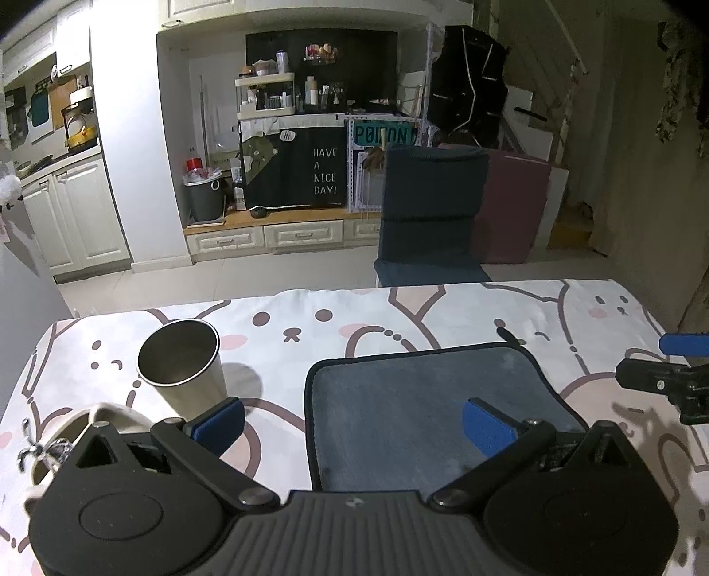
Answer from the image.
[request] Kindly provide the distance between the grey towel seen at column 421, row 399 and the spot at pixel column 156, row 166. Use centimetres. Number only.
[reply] 192.3
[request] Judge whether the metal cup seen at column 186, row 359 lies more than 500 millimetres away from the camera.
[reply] no
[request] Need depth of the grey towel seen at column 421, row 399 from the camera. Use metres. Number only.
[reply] 0.355
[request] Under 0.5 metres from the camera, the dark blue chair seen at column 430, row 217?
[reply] no
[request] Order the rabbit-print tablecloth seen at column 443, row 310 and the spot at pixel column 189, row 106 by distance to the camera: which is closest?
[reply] rabbit-print tablecloth seen at column 443, row 310
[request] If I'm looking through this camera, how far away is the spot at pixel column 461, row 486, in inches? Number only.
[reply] 2.5
